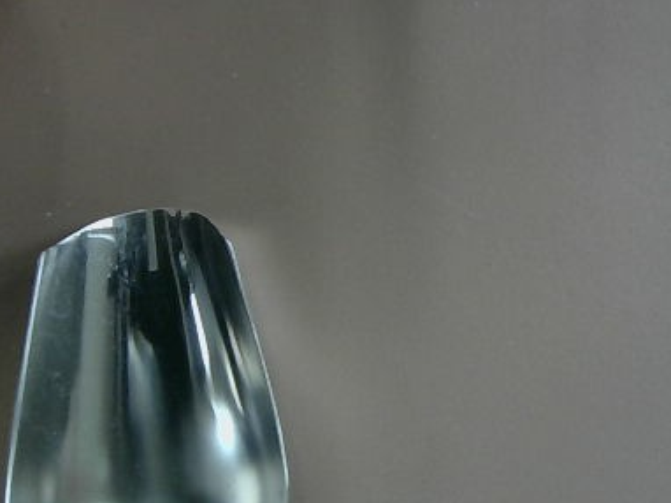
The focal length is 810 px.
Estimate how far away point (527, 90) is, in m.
0.311
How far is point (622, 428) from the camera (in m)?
0.318
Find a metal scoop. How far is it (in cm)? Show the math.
Location: (148, 472)
Endpoints: (14, 413), (274, 413)
Size in pixels = 274 − 14 = 260 px
Real size ≈ 8.8 cm
Depth = focal length × real size / size in pixels = 810 × 8.8 / 260 = 27.4 cm
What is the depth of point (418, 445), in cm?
31.6
